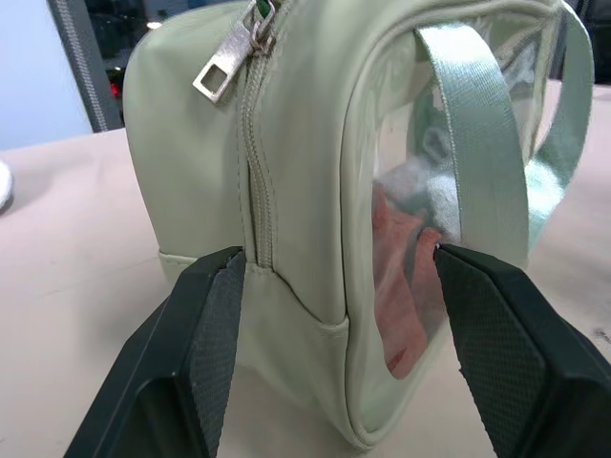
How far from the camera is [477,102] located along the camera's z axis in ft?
0.366

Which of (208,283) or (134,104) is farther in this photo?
(134,104)

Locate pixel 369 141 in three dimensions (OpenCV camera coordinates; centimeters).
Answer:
(1.8, -2.5, 10.4)

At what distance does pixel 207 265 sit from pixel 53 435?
129 mm

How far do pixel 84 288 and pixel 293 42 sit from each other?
22.0cm

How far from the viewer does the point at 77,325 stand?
0.706 ft

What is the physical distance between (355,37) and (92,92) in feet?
2.600

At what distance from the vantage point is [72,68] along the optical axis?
0.694 metres

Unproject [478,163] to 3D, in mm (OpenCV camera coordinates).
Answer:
(53, -21, 114)

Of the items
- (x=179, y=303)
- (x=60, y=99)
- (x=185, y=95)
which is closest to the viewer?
(x=179, y=303)

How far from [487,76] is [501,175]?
1.19 inches

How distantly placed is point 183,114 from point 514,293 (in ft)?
0.381

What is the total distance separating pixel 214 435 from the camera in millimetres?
69

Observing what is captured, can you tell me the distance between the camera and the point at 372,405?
0.131 m

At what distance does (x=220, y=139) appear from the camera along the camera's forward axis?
12.7cm

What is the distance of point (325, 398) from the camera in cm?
12.7

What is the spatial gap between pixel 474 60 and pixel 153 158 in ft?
0.380

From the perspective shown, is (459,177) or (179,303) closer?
(179,303)

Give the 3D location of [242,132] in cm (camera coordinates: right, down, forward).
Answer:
(-2.0, -3.1, 11.6)

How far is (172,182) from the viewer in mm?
143

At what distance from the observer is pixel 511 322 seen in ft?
0.218

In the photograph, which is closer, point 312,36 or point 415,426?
point 312,36

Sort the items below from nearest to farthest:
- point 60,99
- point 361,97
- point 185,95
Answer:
point 361,97, point 185,95, point 60,99
